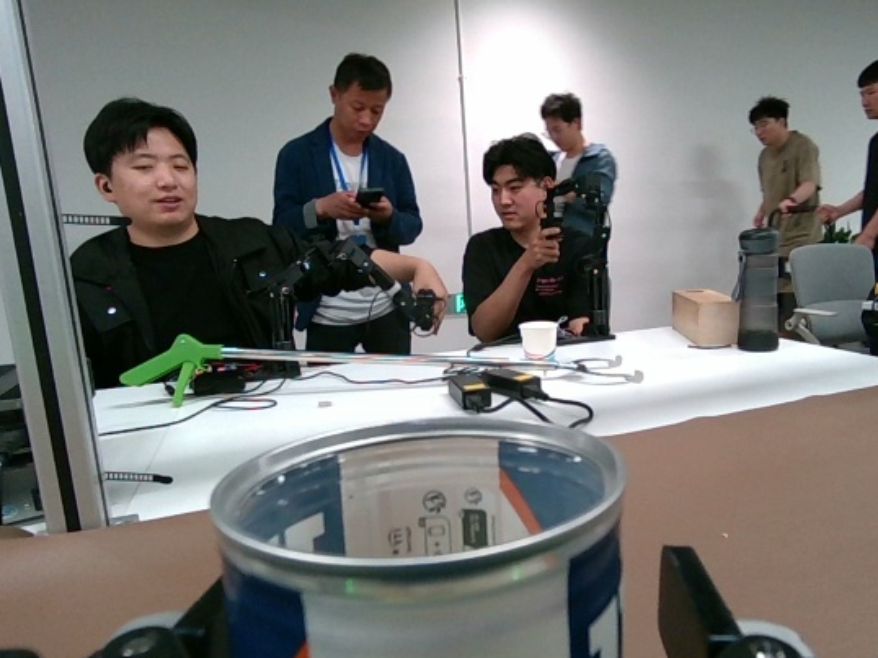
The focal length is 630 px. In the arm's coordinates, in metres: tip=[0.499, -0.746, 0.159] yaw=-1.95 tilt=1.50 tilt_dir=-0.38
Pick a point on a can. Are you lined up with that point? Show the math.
Can: pixel (423, 569)
Spot straight below the gripper: (474, 582)
Error right in the picture ≈ -0.002 m
Error up in the picture ≈ -0.063 m, ignoring height (the point only appears above the landing spot because of the viewpoint)
Picture right, in the arm's axes = (cos(yaw), sin(yaw)) = (cos(-1.95), sin(-1.95)) = (-0.370, -0.929)
Picture up, in the arm's axes = (-sin(yaw), cos(yaw)) = (0.929, -0.370)
Move = error right × picture right + error up × picture up = -0.002 × (-0.370, -0.929) + (-0.063) × (0.929, -0.370) = (-0.058, 0.025) m
Target = tip + move = (0.499, -0.746) + (-0.058, 0.025) = (0.441, -0.721) m
Distance to move = √((-0.058)² + 0.025²) = 0.063 m
Lined up (within 0.02 m)? 0.063 ≥ 0.02, so no
